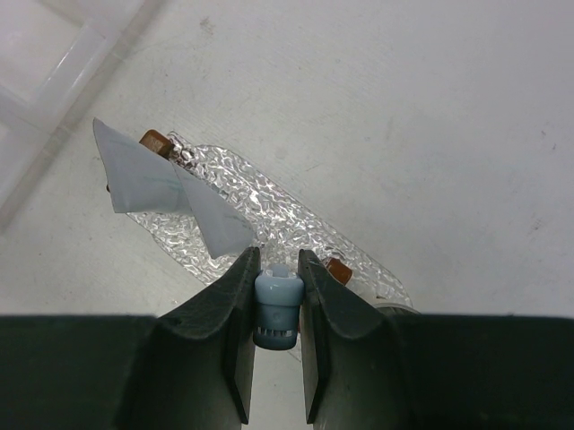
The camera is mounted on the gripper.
farther target (the light-blue toothbrush seen at (x=276, y=313), the toothpaste tubes seen at (x=134, y=175)): toothpaste tubes
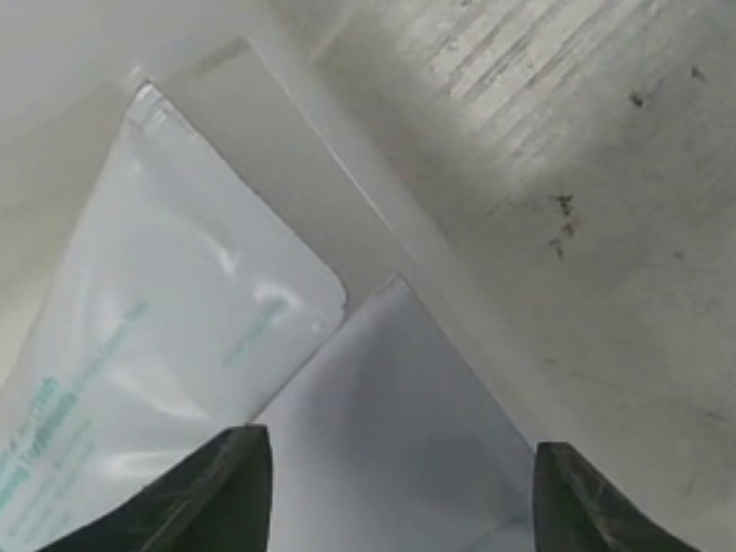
farther target (the point at (x=242, y=296), the point at (x=244, y=438)): point at (x=242, y=296)
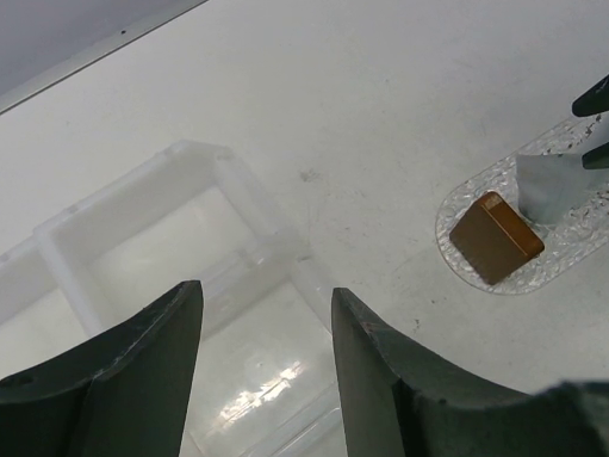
farther target (the point at (x=433, y=60), the point at (x=236, y=357)): point at (x=433, y=60)
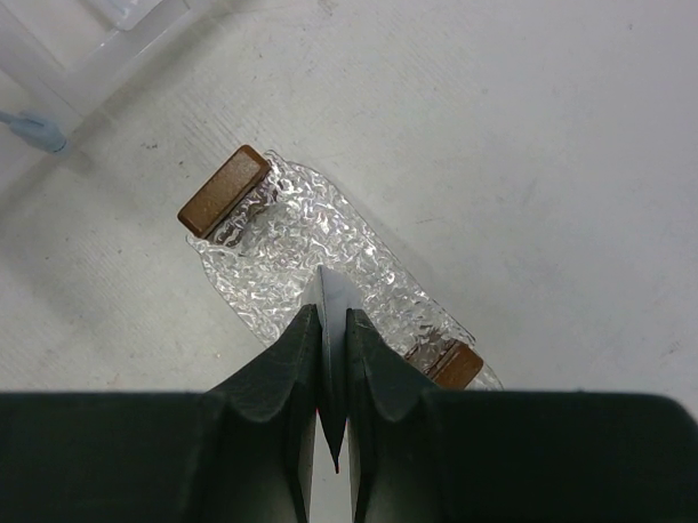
farther target (the toothpaste tube seen at (x=329, y=289), the tray seen at (x=277, y=258)): tray
